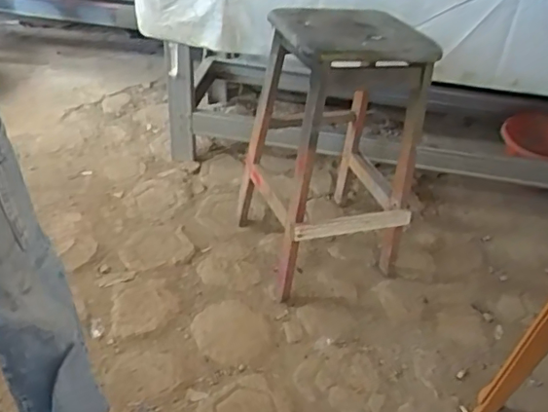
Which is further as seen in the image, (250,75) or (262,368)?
(250,75)

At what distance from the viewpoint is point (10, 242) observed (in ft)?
2.05

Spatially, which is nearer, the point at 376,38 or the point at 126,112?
the point at 376,38

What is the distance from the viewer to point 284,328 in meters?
1.21

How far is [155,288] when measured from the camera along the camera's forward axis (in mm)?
1289

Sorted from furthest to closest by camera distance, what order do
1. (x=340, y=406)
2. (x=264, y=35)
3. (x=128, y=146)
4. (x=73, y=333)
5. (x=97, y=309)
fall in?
1. (x=128, y=146)
2. (x=264, y=35)
3. (x=97, y=309)
4. (x=340, y=406)
5. (x=73, y=333)

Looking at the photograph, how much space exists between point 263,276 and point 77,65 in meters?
1.38

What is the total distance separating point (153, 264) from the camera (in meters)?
1.35

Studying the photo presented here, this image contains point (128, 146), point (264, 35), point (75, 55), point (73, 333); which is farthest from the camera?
point (75, 55)

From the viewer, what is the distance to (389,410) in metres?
1.05

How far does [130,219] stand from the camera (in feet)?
4.87

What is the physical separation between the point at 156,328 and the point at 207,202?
461mm

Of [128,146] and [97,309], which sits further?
[128,146]

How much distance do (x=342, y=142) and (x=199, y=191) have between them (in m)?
0.43

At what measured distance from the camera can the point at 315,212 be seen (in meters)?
1.61

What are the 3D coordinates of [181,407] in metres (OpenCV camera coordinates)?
(-0.176, 0.383, 1.048)

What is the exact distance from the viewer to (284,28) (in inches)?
44.40

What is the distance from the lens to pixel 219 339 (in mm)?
1182

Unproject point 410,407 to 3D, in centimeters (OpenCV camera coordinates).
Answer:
(26.2, 38.8, 106.1)

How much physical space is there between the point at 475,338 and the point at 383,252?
294mm

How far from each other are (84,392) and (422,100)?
829mm

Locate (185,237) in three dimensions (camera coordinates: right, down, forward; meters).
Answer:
(-0.232, 0.082, 1.446)

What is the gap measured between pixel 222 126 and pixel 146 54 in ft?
1.75
